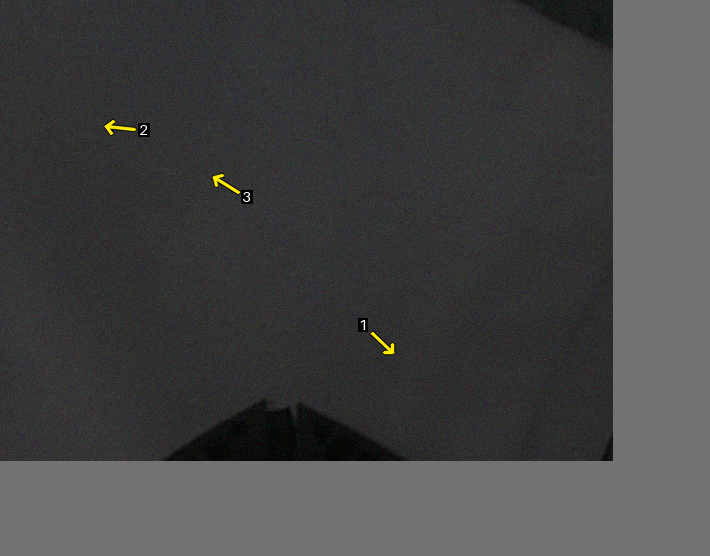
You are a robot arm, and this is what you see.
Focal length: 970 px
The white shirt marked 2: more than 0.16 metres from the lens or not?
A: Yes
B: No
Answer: B
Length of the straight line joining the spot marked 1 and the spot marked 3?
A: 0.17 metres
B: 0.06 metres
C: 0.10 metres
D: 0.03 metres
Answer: D
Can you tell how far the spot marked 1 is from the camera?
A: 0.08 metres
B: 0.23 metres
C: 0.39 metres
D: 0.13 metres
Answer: D
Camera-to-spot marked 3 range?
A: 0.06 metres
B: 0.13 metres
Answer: B
